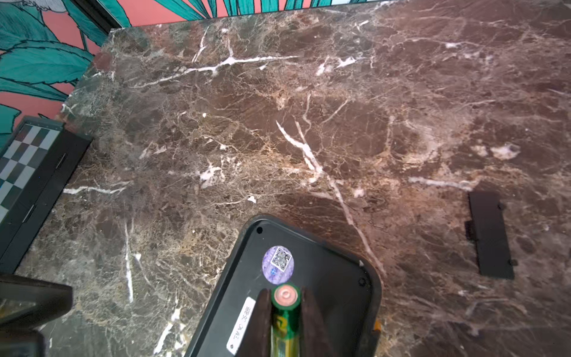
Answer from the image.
Distance of pixel 96,86 from the lens? Round it. Tell me briefly. Roughly 37 cm from the viewpoint.
Please report the distance between the lens and pixel 450,280. Round it. Tell me briefly. That's 14 cm.
Is pixel 280,36 or pixel 434,115 the nearer one? Tell me briefly. Pixel 434,115 is the nearer one.
What's the spatial distance between pixel 327,225 and pixel 450,280? Round it. Tell me briefly. That's roughly 9 cm.
